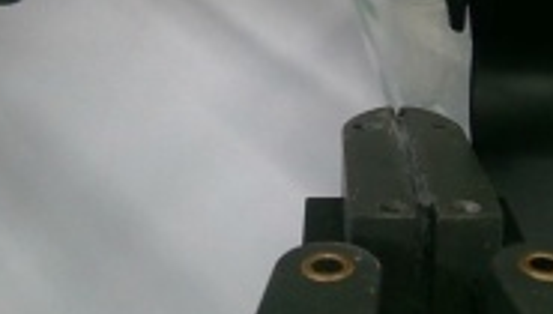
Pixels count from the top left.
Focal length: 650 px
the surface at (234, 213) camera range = 0.166m
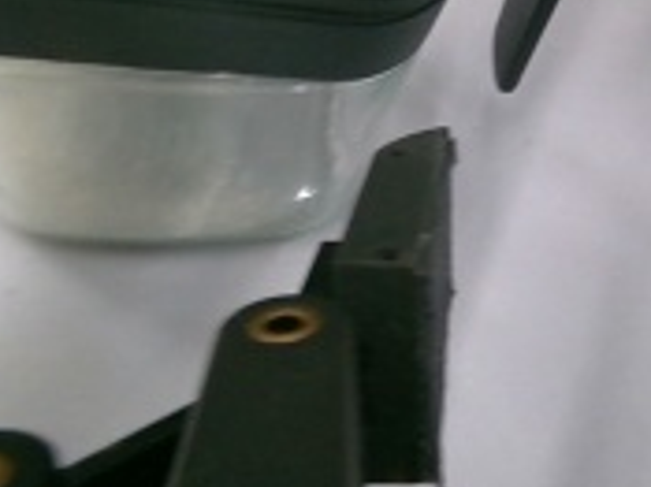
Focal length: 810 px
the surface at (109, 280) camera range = 0.163m
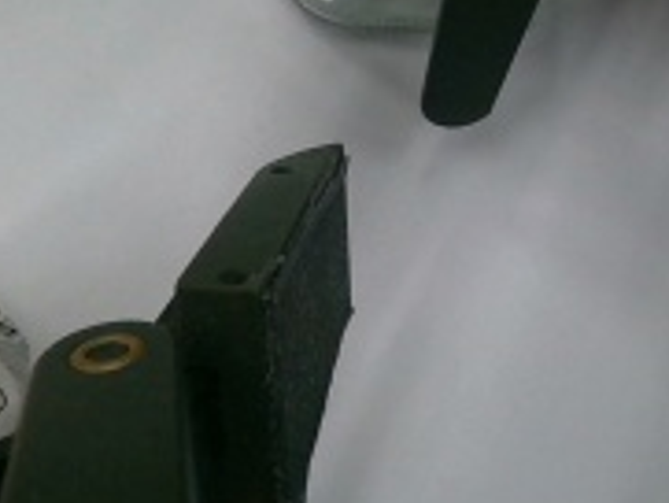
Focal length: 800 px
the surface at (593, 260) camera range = 0.178m
